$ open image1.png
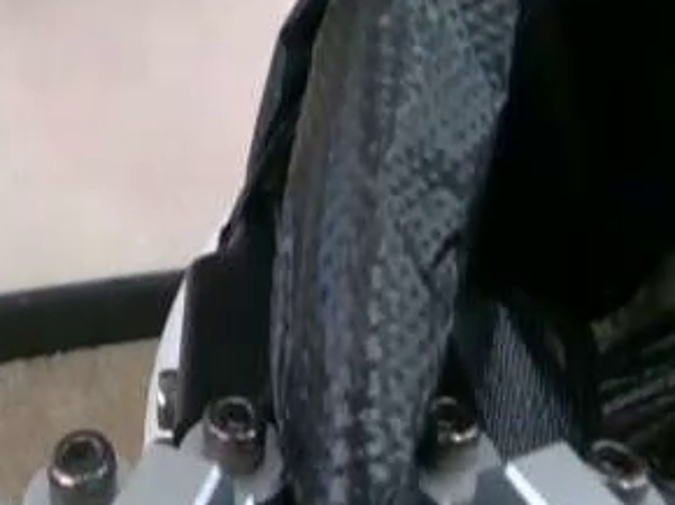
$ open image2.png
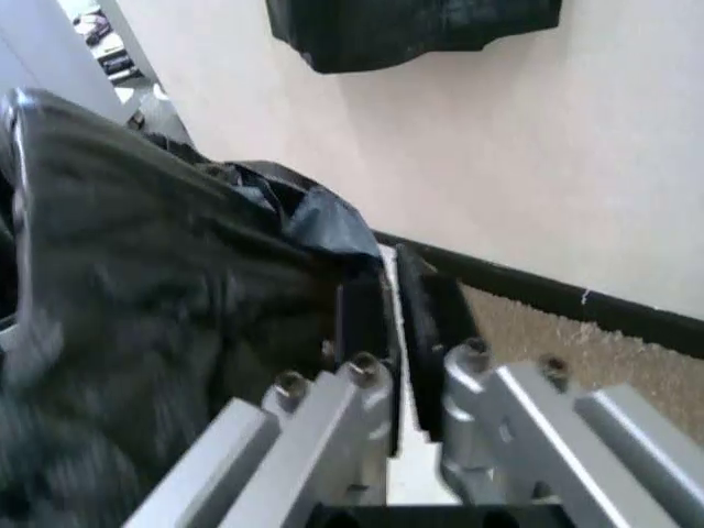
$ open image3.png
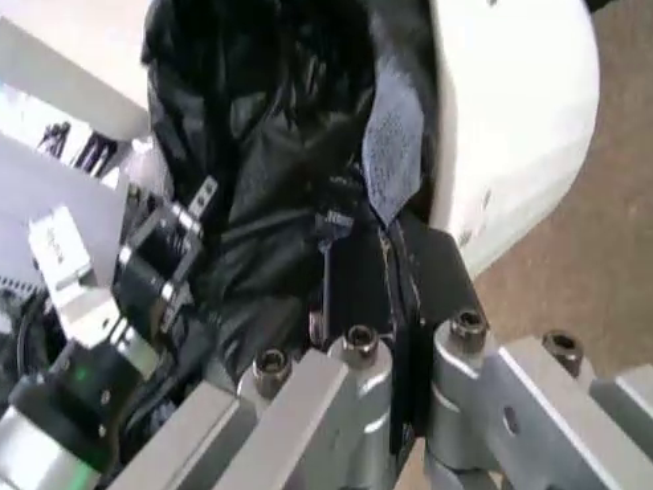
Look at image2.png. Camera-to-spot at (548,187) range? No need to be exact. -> It's roughly 42 cm from the lens.
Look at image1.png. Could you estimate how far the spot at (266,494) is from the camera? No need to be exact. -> Close to 9 cm.
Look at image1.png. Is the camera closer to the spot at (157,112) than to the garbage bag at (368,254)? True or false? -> false
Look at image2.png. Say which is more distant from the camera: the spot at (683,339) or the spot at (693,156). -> Probably the spot at (683,339).
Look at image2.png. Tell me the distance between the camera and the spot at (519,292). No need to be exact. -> The depth is 55 cm.
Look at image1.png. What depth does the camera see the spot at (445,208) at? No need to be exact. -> Somewhere near 9 cm.
